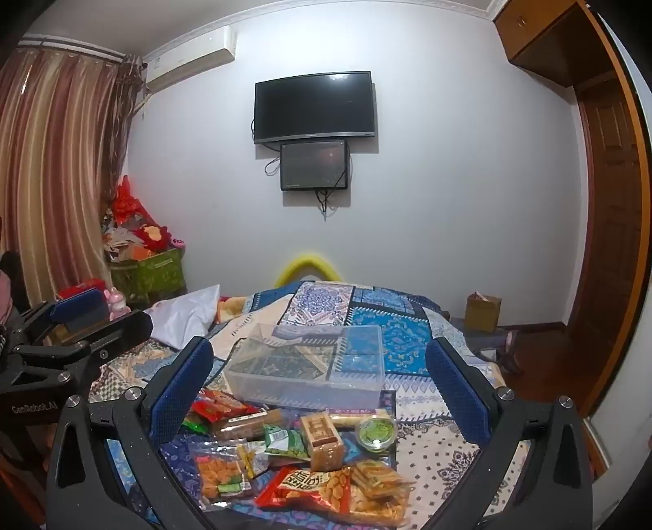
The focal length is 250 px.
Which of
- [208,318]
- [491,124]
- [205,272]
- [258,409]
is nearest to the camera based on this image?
[258,409]

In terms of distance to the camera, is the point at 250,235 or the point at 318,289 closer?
the point at 318,289

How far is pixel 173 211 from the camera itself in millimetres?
1675

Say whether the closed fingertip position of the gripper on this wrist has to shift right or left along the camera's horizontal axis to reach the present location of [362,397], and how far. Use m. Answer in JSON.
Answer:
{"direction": "right", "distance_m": 0.066}

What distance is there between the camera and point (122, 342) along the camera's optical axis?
0.315 feet

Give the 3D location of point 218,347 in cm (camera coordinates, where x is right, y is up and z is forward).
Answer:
(-24.4, -18.7, 56.1)

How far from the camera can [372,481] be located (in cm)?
18.6

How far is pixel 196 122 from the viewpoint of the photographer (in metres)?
1.46

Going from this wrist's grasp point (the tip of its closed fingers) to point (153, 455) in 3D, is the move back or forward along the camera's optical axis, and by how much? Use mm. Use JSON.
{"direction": "back", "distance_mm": 90}

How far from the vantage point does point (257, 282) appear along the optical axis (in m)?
1.71

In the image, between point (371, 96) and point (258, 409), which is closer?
point (258, 409)

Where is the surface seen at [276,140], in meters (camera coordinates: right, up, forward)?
(-0.254, 0.774, 1.345)

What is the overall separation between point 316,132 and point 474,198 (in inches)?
40.65

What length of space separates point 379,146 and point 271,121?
2.186ft

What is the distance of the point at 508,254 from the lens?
1.33 meters

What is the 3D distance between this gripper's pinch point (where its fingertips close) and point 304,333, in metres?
0.45

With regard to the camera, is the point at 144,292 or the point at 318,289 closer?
the point at 318,289

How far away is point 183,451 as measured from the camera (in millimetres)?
259

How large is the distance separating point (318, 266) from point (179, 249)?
42.03 inches

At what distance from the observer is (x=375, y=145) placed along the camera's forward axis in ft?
4.35

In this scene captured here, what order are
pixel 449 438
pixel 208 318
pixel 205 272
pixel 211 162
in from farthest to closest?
1. pixel 205 272
2. pixel 211 162
3. pixel 208 318
4. pixel 449 438

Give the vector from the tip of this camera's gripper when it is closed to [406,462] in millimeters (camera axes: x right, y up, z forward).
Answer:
(112, -210, 112)

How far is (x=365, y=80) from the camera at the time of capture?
1.14m

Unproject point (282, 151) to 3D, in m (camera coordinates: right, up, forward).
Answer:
(-0.213, 0.698, 1.354)

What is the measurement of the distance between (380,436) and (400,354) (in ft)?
0.79

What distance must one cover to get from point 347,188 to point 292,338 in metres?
1.10

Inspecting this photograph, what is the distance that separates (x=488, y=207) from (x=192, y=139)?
2083mm
